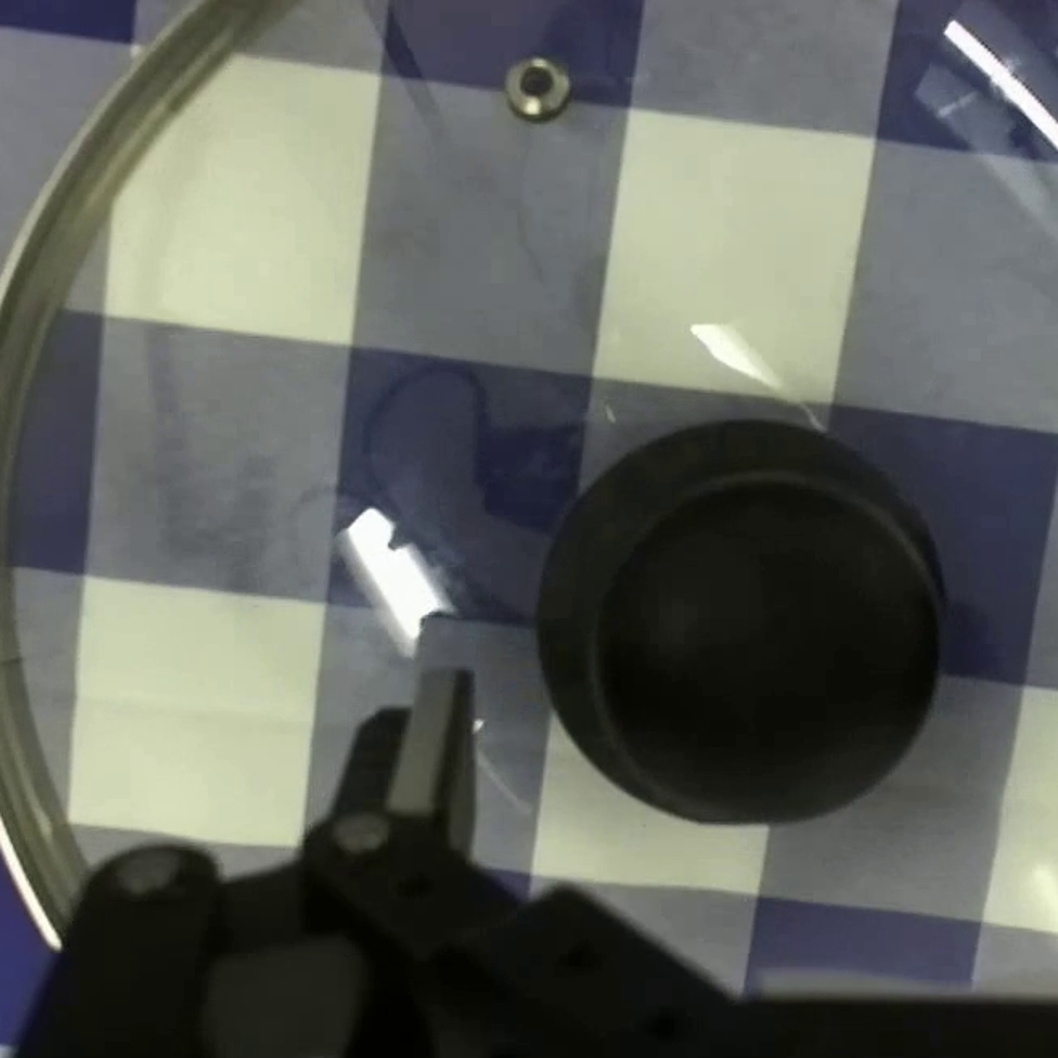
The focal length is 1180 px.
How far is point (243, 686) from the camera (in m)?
0.205
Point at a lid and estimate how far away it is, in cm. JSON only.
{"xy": [450, 243], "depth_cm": 19.4}
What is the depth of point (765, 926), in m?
0.214
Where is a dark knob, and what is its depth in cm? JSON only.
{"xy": [743, 598], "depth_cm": 14.9}
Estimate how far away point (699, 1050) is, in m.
0.083
